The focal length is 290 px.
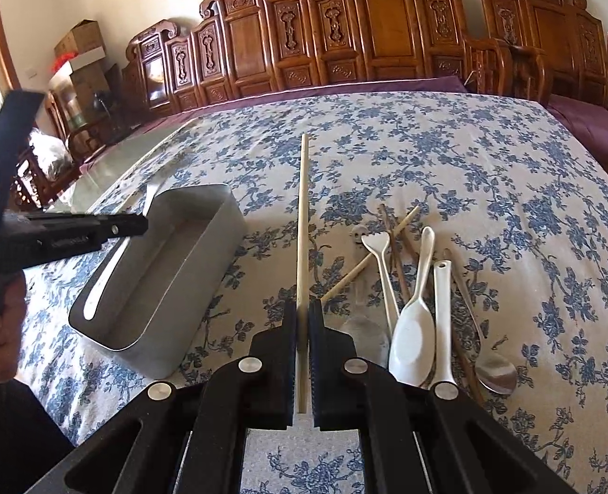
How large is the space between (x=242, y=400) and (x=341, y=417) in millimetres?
26

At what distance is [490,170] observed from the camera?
31.4cm

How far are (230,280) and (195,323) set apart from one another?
58mm

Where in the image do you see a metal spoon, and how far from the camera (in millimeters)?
(495, 372), 156 millimeters

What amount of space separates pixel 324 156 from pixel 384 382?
1.253 ft

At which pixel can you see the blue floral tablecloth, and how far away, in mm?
(516, 212), 252 mm

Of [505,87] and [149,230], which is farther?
[505,87]

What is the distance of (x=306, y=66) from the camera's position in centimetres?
117.2

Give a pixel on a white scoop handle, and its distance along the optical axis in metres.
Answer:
[441,320], 0.175 metres

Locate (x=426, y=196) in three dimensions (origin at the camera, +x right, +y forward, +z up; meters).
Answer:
(0.138, 0.303, 0.056)

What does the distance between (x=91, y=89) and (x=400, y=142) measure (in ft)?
6.881

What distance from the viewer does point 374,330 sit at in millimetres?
207

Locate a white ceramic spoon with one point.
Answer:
[412, 339]

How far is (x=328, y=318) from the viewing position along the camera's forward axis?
0.224 meters

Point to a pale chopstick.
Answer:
[303,221]

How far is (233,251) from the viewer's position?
0.296m

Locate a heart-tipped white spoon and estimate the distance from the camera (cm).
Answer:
[382, 268], 23.0 cm

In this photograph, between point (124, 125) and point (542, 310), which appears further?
point (124, 125)

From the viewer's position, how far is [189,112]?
1.418 metres

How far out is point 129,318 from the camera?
26.3 cm

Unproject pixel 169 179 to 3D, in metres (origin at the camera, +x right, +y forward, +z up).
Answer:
(-0.252, 0.491, 0.125)

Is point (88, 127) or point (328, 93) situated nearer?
point (328, 93)

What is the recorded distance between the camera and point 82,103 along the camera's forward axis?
134.2 cm
